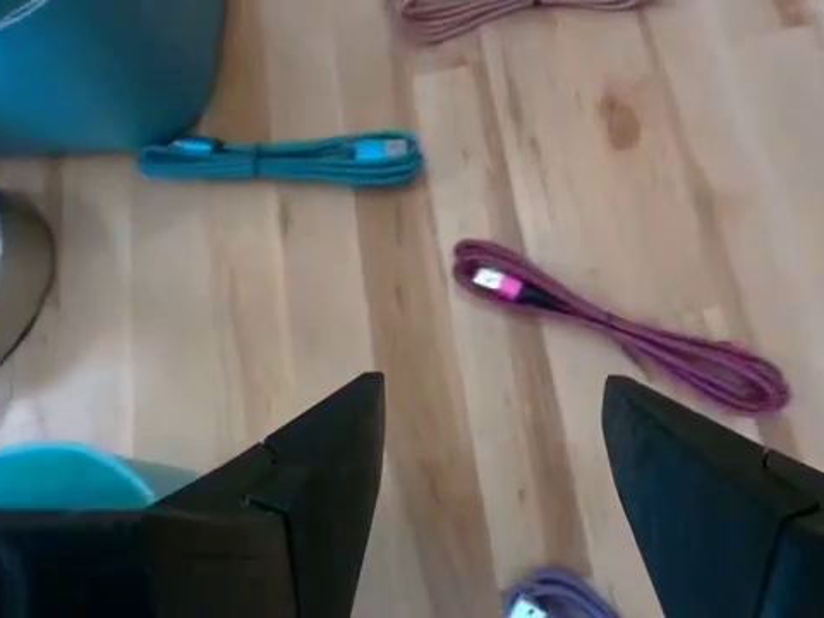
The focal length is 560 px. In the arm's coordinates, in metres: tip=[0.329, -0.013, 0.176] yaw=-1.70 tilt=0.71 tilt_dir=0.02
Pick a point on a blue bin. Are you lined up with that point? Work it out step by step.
Blue bin: pixel (33, 76)
Spot straight below the gripper: (516, 473)
Gap right in the image ≈ -0.205 m
Gap up in the image ≈ 0.168 m
Image right, in the arm's axes = (cos(yaw), sin(yaw)) = (cos(-1.70), sin(-1.70)) = (-0.129, -0.992)
Image up, in the arm's axes = (-sin(yaw), cos(yaw)) = (0.992, -0.129)
Move = gap right × image right + gap up × image up = -0.205 × (-0.129, -0.992) + 0.168 × (0.992, -0.129) = (0.193, 0.182) m
Target = tip + move = (0.329, -0.013) + (0.193, 0.182) = (0.522, 0.169) m
Length of the move = √(0.193² + 0.182²) = 0.265 m
Lined up (within 0.02 m)? 0.265 ≥ 0.02, so no
